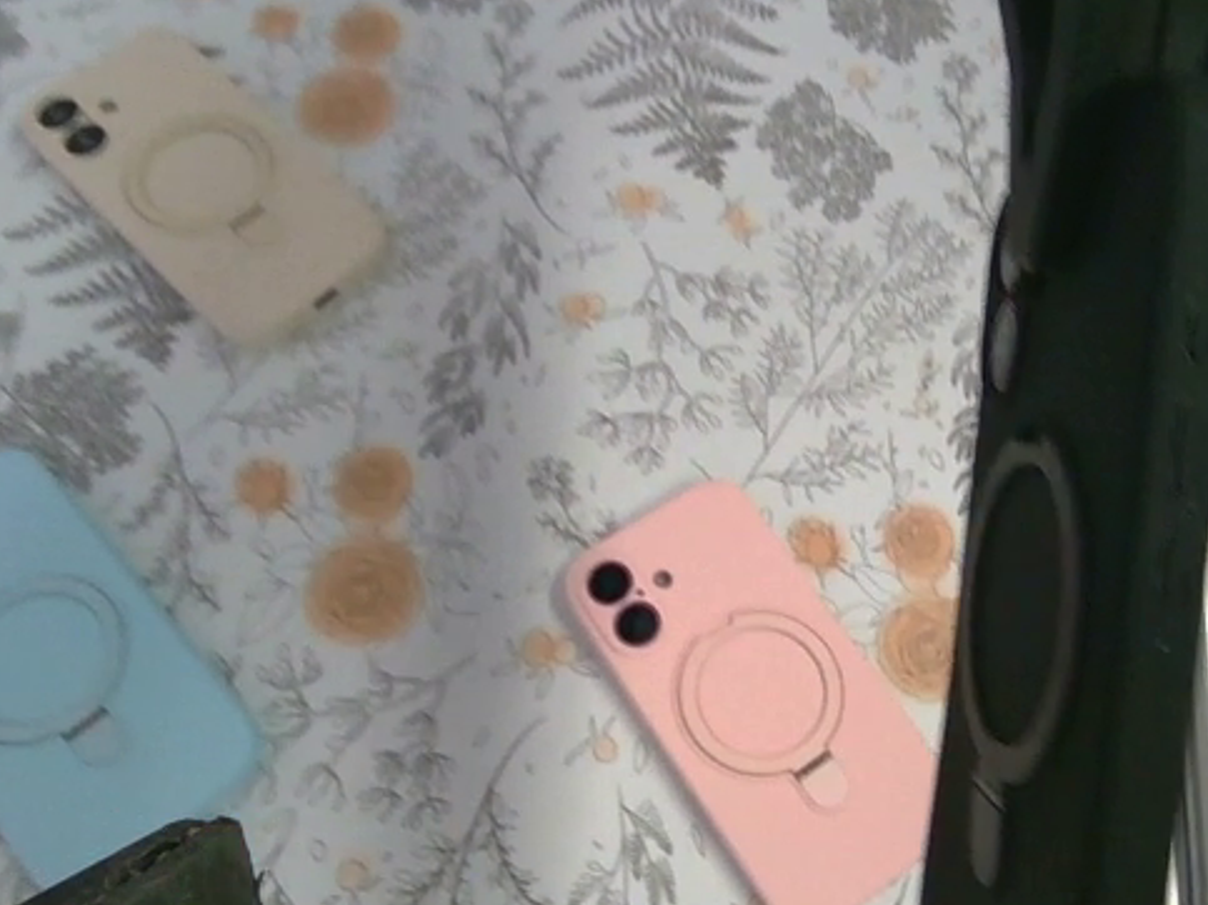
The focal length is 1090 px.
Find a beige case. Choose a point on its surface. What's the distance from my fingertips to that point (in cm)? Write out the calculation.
Where the fingertips would meet: at (765, 881), depth ~ 9.5 cm
Beige case: at (221, 193), depth ~ 42.5 cm
Forward = object depth - fingertip depth = 42.5 - 9.5 = 33.0 cm
Right of the fingertips ~ -20.9 cm
Down from the fingertips ~ -15.1 cm
Total distance = sqrt(forward**2 + right**2 + down**2) = sqrt(33.0**2 + (-20.9)**2 + (-15.1)**2) = 41.9 cm
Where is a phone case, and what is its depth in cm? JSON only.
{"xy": [81, 716], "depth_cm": 34.7}
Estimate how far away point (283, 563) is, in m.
0.38
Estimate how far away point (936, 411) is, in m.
0.43
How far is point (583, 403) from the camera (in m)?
0.42
